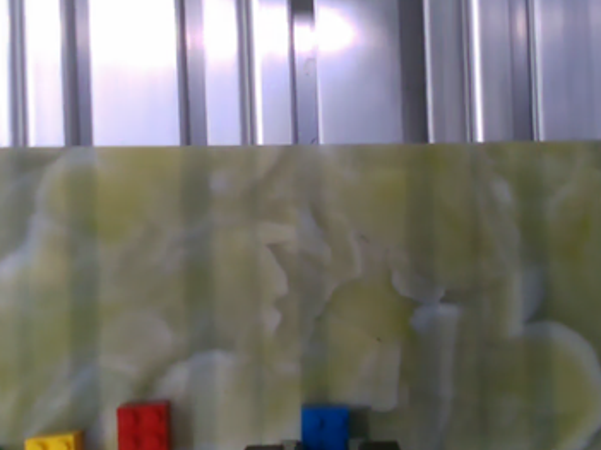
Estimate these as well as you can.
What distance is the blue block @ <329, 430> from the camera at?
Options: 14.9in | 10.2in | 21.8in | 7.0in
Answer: 10.2in
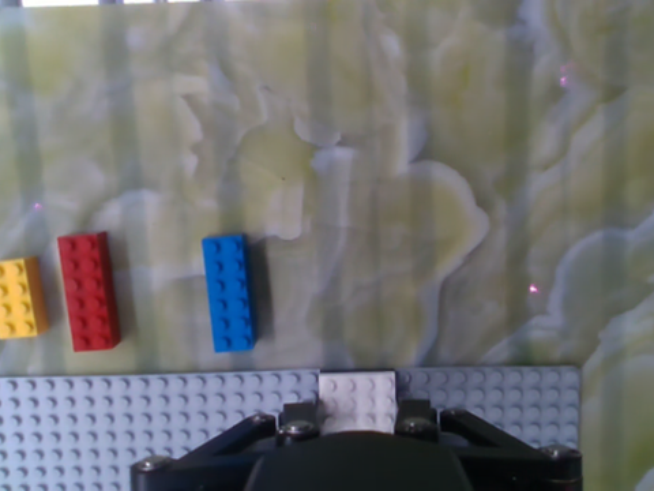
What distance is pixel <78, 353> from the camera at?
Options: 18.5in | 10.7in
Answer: 10.7in
